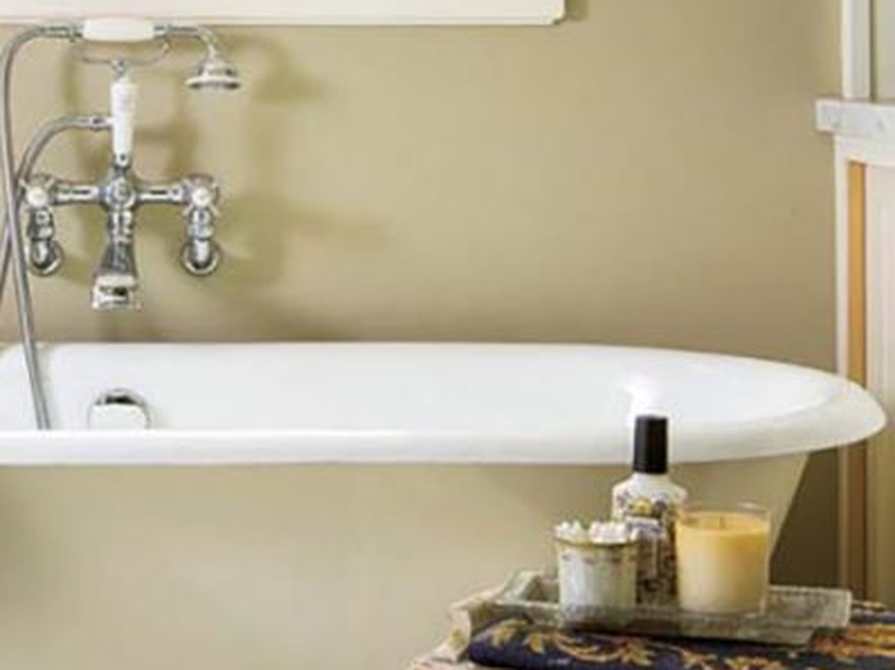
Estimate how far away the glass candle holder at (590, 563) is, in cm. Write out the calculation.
Endpoints: (595, 521), (595, 613)
Physical size ≈ 8.4 cm
Size in the image = 613 - 521 = 92 px
Focal length ≈ 2260 px
Depth = focal length · physical size / size in the image = 2260 · 8.4 / 92 = 206.3 cm
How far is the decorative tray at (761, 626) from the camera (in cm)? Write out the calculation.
Endpoints: (468, 609), (851, 614)
Physical size ≈ 35.0 cm
Size in the image = √((851 - 468)² + (614 - 609)²) = 383 px
Depth = focal length · physical size / size in the image = 2260 · 35.0 / 383 = 206.5 cm
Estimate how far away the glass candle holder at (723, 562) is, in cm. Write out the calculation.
Endpoints: (723, 511), (723, 616)
Physical size ≈ 9.5 cm
Size in the image = 616 - 511 = 105 px
Depth = focal length · physical size / size in the image = 2260 · 9.5 / 105 = 204.5 cm
